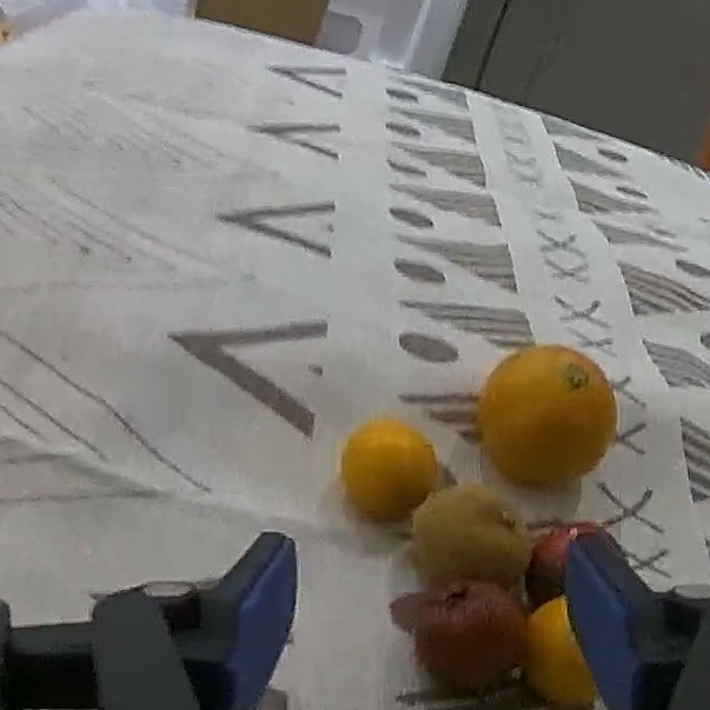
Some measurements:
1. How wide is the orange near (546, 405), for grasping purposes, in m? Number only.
0.038
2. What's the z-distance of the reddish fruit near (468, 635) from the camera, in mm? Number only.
175
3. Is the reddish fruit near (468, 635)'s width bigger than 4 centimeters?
no
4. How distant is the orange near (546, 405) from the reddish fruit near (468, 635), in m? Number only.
0.074
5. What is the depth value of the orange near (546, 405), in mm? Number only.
230
